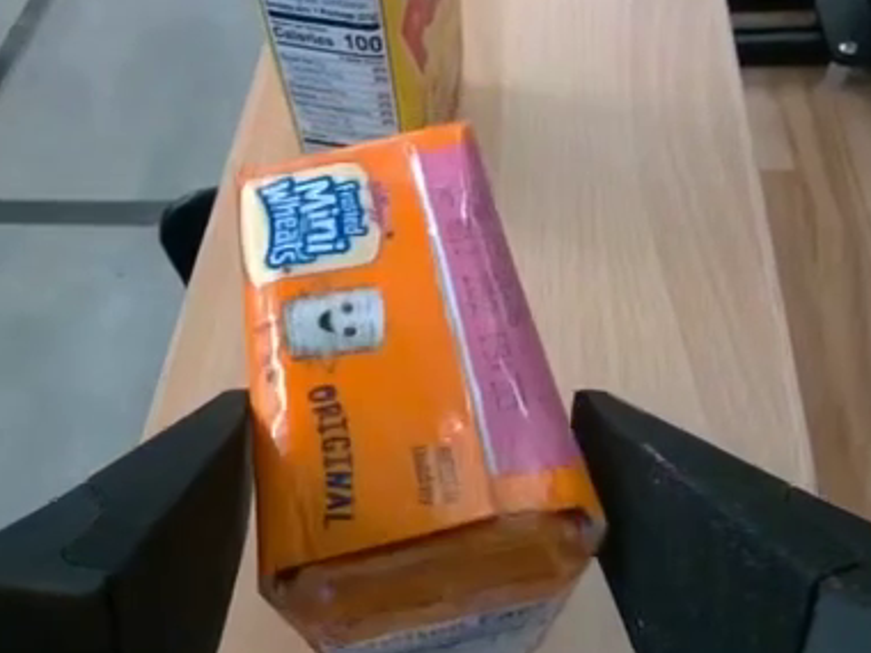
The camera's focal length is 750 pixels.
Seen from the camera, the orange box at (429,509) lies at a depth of 85 mm.
